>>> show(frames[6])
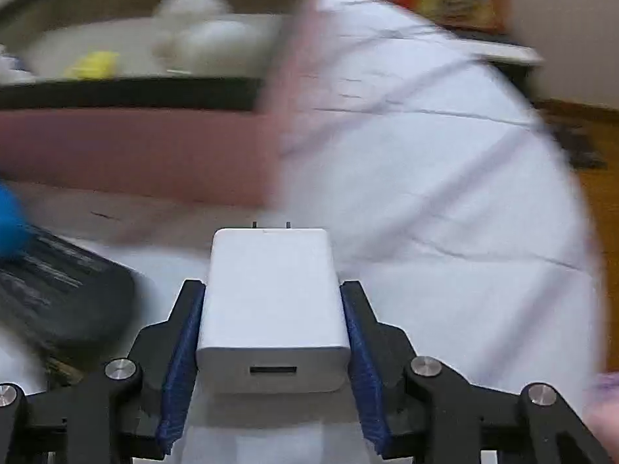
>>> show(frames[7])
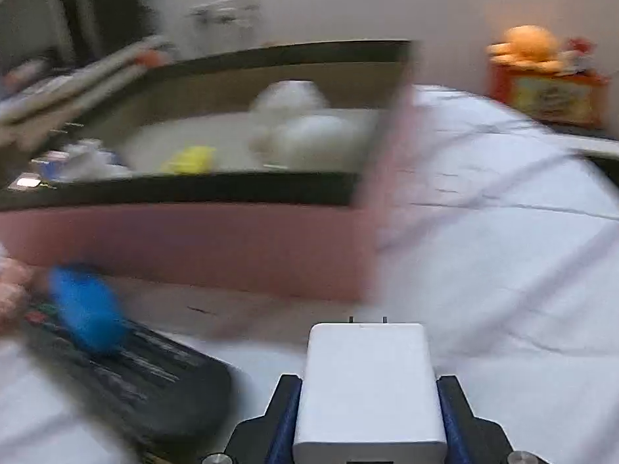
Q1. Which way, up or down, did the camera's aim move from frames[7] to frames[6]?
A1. Down.

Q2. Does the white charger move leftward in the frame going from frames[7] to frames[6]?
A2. Yes.

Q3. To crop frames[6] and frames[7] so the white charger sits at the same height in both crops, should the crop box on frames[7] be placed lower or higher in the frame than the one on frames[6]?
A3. Lower.

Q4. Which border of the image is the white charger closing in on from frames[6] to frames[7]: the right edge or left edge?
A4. Right edge.

